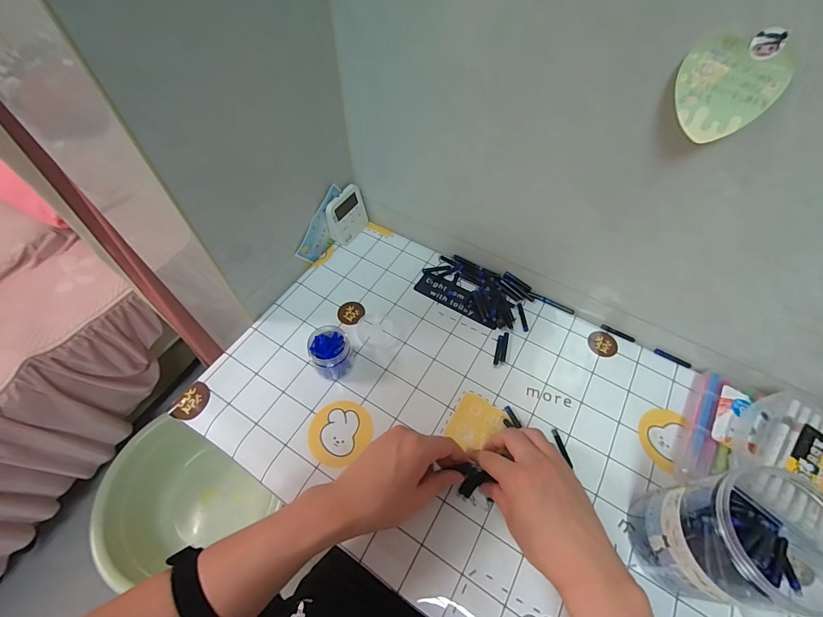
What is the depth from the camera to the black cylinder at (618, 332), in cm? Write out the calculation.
Edge pixels: (600, 325), (635, 341)
Actual size across the view: about 5.6 cm
Size in the image = sqrt((635 - 600)^2 + (341 - 325)^2) = 38 px
Focal length: about 370 px
Depth = focal length * actual size / size in the image = 370 * 5.6 / 38 = 54.5 cm
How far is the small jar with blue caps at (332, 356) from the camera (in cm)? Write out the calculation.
Edge pixels: (329, 325), (329, 379)
Actual size across the view: about 7.0 cm
Size in the image = 379 - 325 = 54 px
Depth = focal length * actual size / size in the image = 370 * 7.0 / 54 = 48.0 cm
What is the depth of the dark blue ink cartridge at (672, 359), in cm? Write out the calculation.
Edge pixels: (654, 349), (691, 367)
Actual size across the view: about 5.8 cm
Size in the image = sqrt((691 - 654)^2 + (367 - 349)^2) = 41 px
Depth = focal length * actual size / size in the image = 370 * 5.8 / 41 = 52.3 cm
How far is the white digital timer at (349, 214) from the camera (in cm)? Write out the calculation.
Edge pixels: (363, 200), (329, 235)
Actual size across the view: about 7.9 cm
Size in the image = sqrt((363 - 329)^2 + (235 - 200)^2) = 49 px
Depth = focal length * actual size / size in the image = 370 * 7.9 / 49 = 59.7 cm
